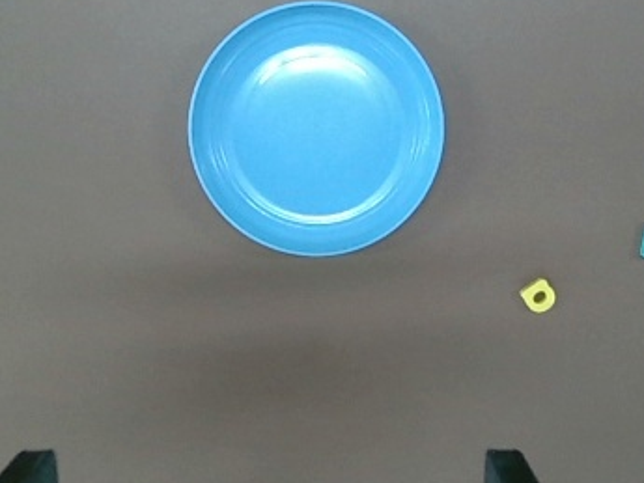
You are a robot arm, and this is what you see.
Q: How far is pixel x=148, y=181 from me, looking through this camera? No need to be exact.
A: 59 centimetres
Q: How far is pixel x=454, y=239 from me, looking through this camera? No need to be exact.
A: 60 centimetres
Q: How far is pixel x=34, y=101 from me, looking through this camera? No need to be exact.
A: 57 centimetres
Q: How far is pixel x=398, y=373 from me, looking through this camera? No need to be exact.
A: 62 centimetres
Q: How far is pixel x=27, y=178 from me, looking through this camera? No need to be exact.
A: 59 centimetres
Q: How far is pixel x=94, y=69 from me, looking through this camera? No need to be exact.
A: 57 centimetres
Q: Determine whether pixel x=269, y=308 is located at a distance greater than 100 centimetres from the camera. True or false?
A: false
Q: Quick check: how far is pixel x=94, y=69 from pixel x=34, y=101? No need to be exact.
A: 6 centimetres
